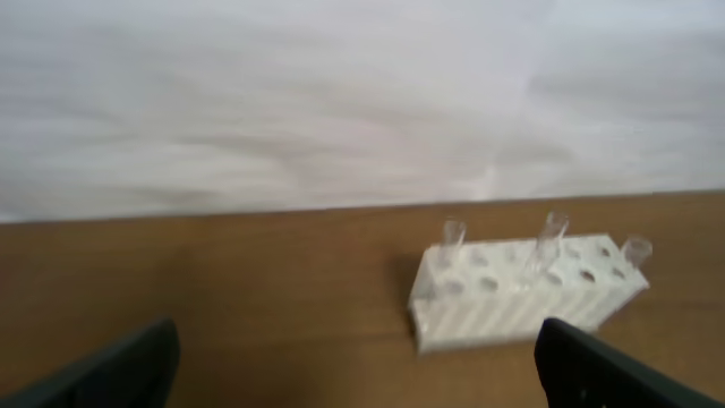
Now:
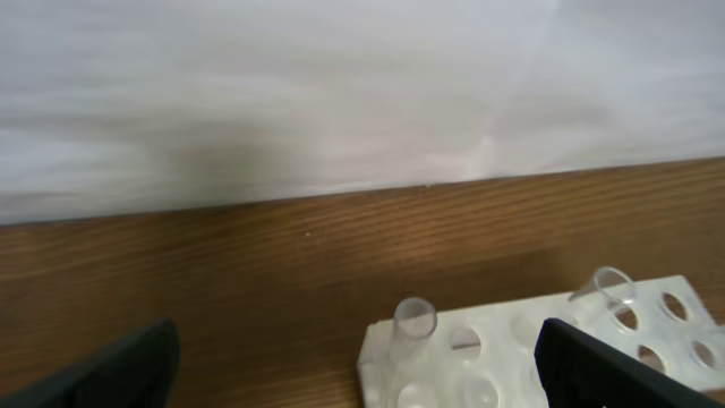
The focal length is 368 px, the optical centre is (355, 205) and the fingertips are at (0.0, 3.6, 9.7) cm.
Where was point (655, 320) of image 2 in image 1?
[591, 256]
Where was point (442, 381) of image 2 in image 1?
[468, 276]
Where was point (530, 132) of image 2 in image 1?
[519, 165]
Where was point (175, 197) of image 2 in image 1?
[284, 202]
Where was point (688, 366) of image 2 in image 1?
[608, 278]
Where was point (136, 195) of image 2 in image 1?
[260, 198]
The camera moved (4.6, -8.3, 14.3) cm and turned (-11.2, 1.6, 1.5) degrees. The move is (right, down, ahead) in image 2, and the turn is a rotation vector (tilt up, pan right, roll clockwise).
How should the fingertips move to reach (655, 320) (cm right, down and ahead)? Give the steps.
Same point in image 1: (591, 256)
Lens distortion: small
With the camera's turn undone = (591, 256) rotated by (11.2, -1.6, -1.5) degrees = (576, 178)
Parallax in y = 178 - 320 = -142 px
Pixels from centre = 178 - 205 = -27 px
Depth = (focal length × move down - pixels from centre × move ahead) / parallax = (368 × (-8.3) - (-27) × 14.3) / (-142) = (-3054.4 - (-386.1)) / (-142) = -2668.3 / (-142) = 18.8 cm
Right of the camera ≈ 15.5 cm
Down from the camera ≈ 5.9 cm
From the fingertips = (right, down, depth) - fingertips = (15.5, 5.9, 18.8) - (0.0, 3.6, 9.7) = (15.5, 2.3, 9.1) cm
Would closing now pinch that exact spot? no
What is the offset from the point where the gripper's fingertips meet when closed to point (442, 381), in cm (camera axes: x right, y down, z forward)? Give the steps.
Same point in image 1: (468, 276)
Lens distortion: small
With the camera's turn undone = (468, 276) rotated by (11.2, -1.6, -1.5) degrees = (456, 200)
Parallax in y = 200 - 381 = -181 px
Pixels from centre = 200 - 205 = -5 px
Depth = (focal length × move down - pixels from centre × move ahead) / parallax = (368 × (-8.3) - (-5) × 14.3) / (-181) = (-3054.4 - (-71.5)) / (-181) = -2982.9 / (-181) = 16.5 cm
Right of the camera = (x - centre x) × depth / focal length = (442 - 355) × 16.5 / 368 = 3.9 cm
Down from the camera = (y - centre y) × depth / focal length = (381 - 205) × 16.5 / 368 = 7.9 cm
From the fingertips = (right, down, depth) - fingertips = (3.9, 7.9, 16.5) - (0.0, 3.6, 9.7) = (3.9, 4.3, 6.8) cm
Would closing now pinch that exact spot? no
